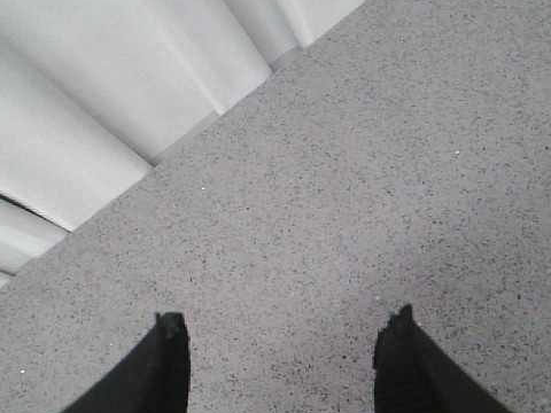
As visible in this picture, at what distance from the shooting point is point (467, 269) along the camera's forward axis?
42.5cm

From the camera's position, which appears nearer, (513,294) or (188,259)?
(513,294)

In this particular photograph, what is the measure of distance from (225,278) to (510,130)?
0.879 feet

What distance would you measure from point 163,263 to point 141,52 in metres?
0.188

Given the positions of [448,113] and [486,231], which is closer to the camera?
[486,231]

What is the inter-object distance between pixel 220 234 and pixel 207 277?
40mm

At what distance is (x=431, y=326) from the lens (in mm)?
416

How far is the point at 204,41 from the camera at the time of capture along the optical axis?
19.30 inches

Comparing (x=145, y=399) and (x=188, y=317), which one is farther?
(x=188, y=317)

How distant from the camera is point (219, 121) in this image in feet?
1.872

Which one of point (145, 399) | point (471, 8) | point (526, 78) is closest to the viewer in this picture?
point (145, 399)

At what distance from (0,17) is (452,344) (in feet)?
1.342

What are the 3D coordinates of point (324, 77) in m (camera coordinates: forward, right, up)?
(0.548, 0.048, 0.126)

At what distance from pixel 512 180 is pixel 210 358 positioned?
0.917 feet

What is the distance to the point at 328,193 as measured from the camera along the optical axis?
0.493 meters

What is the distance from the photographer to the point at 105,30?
1.515 feet

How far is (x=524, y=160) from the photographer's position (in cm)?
44.5

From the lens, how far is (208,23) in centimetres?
48.1

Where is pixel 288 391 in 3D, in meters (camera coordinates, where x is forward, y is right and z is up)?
(0.433, 0.010, -0.140)

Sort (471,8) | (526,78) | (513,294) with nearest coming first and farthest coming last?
(513,294)
(526,78)
(471,8)

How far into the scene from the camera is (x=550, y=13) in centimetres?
49.3

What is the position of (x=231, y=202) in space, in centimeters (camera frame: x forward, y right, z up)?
(52.4, -4.1, 0.4)

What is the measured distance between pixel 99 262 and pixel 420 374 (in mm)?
496
